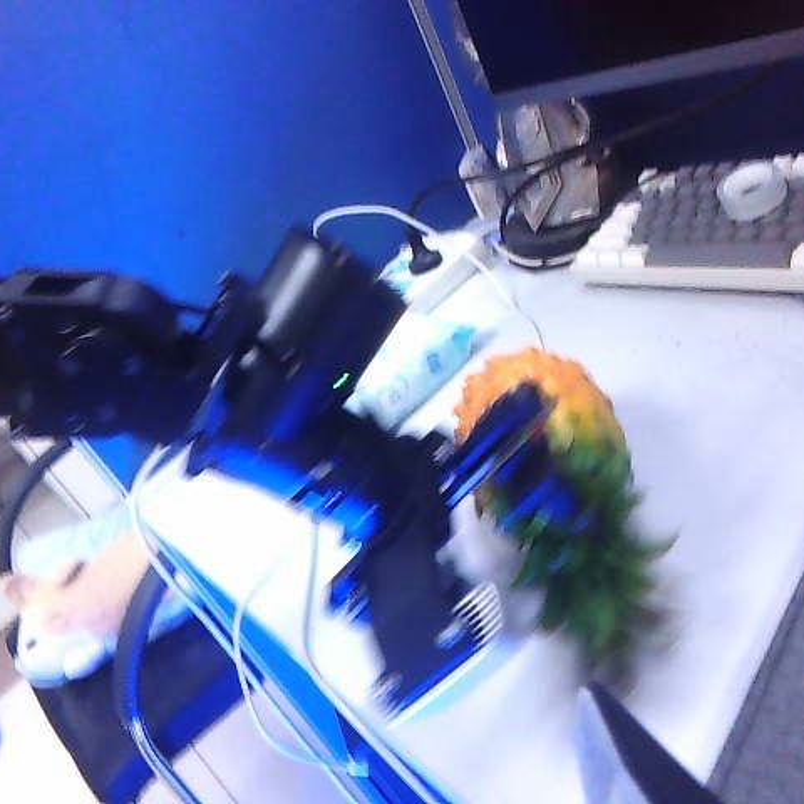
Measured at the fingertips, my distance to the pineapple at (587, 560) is 32.0 cm.
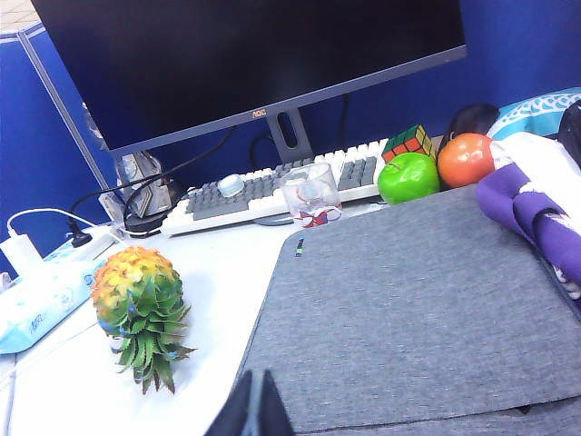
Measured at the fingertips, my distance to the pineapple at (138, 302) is 37.9 cm.
